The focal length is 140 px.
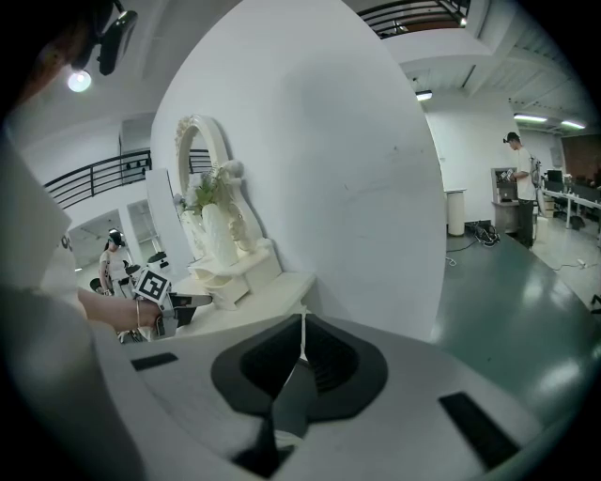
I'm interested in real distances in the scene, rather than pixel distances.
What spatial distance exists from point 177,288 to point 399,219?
3.314 feet

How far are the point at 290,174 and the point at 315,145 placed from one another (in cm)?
9.7

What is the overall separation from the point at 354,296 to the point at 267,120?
21.68 inches

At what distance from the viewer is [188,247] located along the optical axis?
133.3 cm

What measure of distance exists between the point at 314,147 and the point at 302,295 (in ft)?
1.221

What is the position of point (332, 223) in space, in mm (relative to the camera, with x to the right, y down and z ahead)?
(73, -46, 332)

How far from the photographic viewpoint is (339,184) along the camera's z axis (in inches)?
11.45

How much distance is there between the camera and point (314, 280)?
0.417 metres

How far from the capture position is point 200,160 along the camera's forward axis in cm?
56.7

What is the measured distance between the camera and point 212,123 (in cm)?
40.0

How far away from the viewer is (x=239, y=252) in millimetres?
505

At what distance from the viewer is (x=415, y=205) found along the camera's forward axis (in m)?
0.220

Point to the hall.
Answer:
[518, 174]

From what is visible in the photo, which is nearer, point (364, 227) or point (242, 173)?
point (364, 227)

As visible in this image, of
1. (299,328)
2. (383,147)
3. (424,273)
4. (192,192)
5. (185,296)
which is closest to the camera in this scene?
(299,328)

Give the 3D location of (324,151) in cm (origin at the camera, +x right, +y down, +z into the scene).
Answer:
(4.9, -20.2, 28.1)

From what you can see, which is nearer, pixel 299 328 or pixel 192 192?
pixel 299 328

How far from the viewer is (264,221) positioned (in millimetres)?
459
